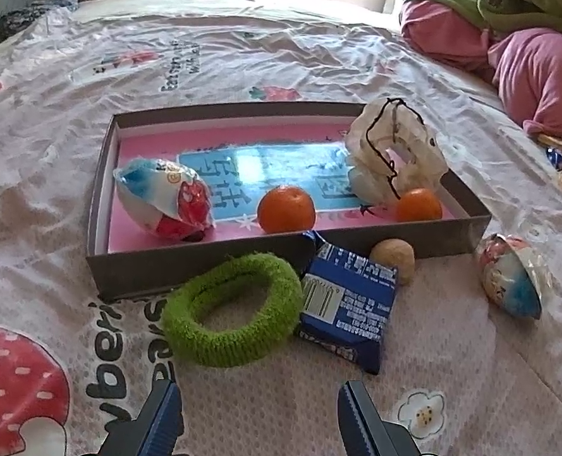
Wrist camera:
**Of the blue packet seen at (349, 307) and the crumpled white pouch seen at (396, 158), which has the smaller depth?**
blue packet

**From where this photo was taken, how far away is the shallow grey tray seen at (118, 266) (mm)? Number only.**
215

**How far from the camera would you say the point at (95, 382) is (mm)? Number only.**
170

**For this image, determine the depth of the point at (372, 127). Report lengths in mm. Number only.**
318

**From the camera, how far is the point at (525, 6) (mm)? Number only.**
684

